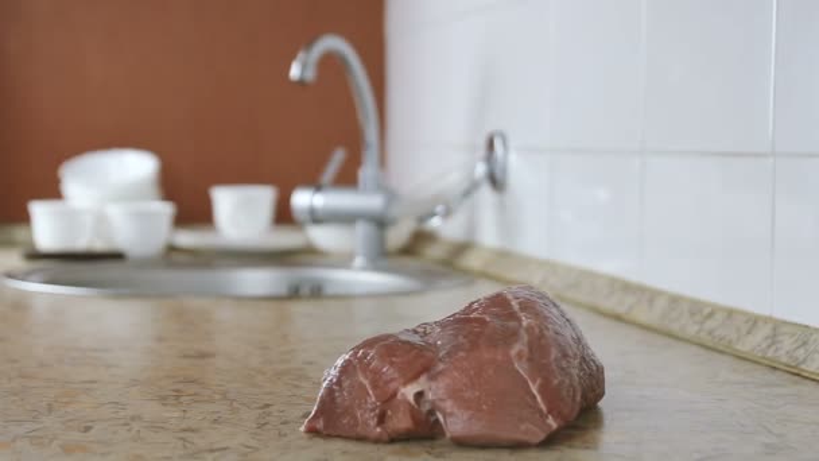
What would you say the width of the white cup located at <142, 227> is?
Around 0.3 feet, I'd say.

So how far away from us is the curved faucet spout located at <360, 96> in this picture?
7.7 feet from the camera.

What depth does the camera see the chrome faucet located at <371, 182> at?
7.6 feet.

